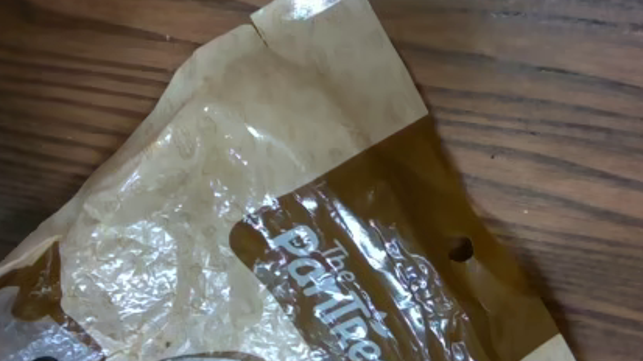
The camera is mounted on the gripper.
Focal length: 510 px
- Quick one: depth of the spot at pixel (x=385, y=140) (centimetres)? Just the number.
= 12.9
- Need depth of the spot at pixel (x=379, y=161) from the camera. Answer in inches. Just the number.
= 5.0
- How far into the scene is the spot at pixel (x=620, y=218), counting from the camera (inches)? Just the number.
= 5.1
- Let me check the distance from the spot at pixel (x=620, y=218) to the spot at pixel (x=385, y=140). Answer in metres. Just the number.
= 0.065
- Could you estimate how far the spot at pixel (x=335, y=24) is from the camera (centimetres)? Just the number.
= 13.1
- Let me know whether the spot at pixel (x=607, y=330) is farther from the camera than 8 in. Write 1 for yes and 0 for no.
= 0
